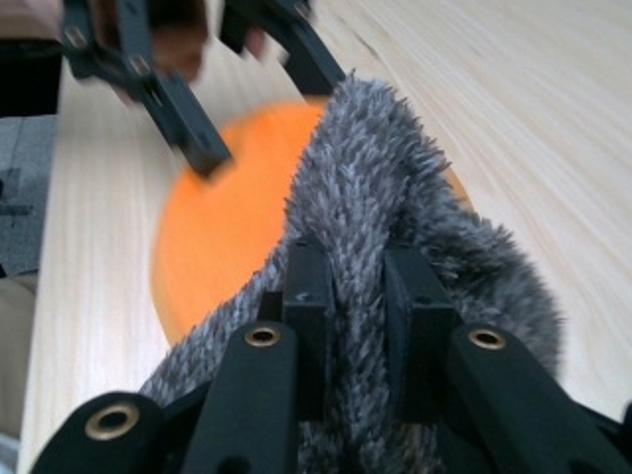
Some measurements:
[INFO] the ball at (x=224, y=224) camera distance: 12.4 cm
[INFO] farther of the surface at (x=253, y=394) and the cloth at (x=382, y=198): The cloth at (x=382, y=198)
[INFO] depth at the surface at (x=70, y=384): 18.6 cm
